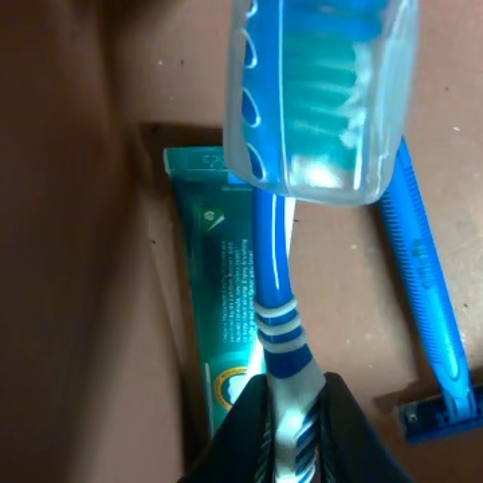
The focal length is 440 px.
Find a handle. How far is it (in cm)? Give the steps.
Location: (401, 207)
Edges: (405, 287), (442, 276)
Apparent span = √((442 - 405)² + (287 - 276)²) = 39 px
Actual span ≈ 1.1 cm
Depth = focal length × actual span / apparent span = 440 × 1.1 / 39 = 12.4 cm
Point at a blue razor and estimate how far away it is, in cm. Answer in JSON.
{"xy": [467, 408], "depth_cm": 14.1}
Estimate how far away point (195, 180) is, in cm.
11.5
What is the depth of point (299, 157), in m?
0.067
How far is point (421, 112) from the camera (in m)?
0.114
